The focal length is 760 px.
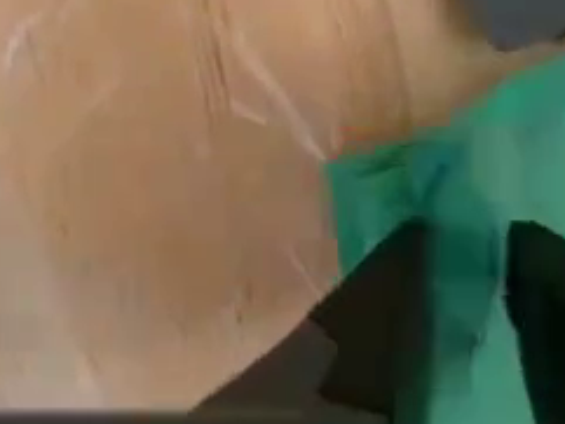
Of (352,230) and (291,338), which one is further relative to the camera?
(352,230)

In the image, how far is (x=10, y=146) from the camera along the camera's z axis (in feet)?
0.326

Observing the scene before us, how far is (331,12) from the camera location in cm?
10.1

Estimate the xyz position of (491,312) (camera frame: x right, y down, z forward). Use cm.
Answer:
(3.1, 1.5, 10.9)

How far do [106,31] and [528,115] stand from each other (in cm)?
5.9

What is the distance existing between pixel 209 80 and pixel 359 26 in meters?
0.021

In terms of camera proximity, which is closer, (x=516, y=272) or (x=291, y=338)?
(x=291, y=338)

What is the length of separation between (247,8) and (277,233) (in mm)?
31

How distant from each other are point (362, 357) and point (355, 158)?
0.045 m

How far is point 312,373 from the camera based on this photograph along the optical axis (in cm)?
6.5

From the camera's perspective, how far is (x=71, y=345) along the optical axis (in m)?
0.108

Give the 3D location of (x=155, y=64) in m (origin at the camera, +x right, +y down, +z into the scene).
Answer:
(-0.016, -0.019, 0.099)

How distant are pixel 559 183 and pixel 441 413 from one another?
3.8 cm

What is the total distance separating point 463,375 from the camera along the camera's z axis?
0.110 m

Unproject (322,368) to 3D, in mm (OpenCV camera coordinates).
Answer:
(4, 13, 66)

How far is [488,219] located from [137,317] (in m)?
0.050

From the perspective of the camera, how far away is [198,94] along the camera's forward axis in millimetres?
101

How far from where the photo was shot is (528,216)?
0.108 metres

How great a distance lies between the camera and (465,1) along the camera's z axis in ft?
0.340

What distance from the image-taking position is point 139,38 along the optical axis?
0.098 meters
